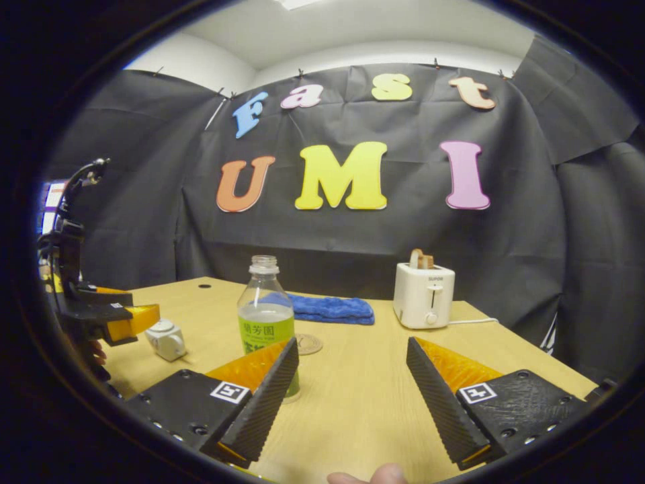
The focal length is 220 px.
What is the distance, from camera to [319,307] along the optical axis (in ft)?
1.84

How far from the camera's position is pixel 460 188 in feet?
1.99

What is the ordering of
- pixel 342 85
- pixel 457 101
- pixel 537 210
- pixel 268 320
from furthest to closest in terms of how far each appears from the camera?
pixel 342 85 > pixel 457 101 > pixel 537 210 > pixel 268 320

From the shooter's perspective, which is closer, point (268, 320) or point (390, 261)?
point (268, 320)

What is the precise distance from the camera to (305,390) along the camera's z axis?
0.23 m

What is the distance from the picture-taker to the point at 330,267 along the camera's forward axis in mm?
801

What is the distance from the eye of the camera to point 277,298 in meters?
0.21

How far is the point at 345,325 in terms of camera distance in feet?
1.65

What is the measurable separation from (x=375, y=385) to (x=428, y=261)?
1.254 ft

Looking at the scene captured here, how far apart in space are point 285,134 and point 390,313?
1.04 meters

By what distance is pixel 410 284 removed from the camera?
0.46 metres

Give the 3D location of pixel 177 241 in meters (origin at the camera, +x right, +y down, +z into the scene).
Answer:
(-0.946, -0.010, 1.150)

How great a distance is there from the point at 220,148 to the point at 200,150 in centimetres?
26.1

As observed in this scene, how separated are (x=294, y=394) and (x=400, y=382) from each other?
0.520 ft

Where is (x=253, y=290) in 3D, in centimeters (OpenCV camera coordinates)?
(-7.1, 5.4, 20.6)

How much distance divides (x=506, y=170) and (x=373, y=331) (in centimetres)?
78.9

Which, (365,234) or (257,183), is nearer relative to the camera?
(365,234)

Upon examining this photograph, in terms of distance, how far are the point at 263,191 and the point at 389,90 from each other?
86.7 centimetres

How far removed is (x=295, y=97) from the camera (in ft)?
3.31

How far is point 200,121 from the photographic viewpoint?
126.2 centimetres

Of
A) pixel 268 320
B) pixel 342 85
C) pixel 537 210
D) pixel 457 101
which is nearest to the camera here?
pixel 268 320

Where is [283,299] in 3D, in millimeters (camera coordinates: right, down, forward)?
(-42, 67, 213)

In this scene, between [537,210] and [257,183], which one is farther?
[257,183]
